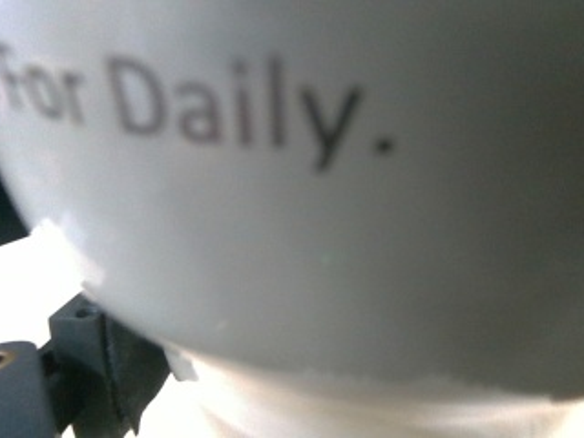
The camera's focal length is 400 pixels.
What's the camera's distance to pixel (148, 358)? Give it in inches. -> Approx. 3.3 in
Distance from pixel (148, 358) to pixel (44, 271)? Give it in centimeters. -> Approx. 26.8 cm
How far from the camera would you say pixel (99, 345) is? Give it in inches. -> Approx. 2.9 in
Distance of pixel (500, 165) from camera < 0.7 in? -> Nope
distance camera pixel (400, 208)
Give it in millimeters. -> Approx. 44 mm
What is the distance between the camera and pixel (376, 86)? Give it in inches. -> Approx. 1.5 in
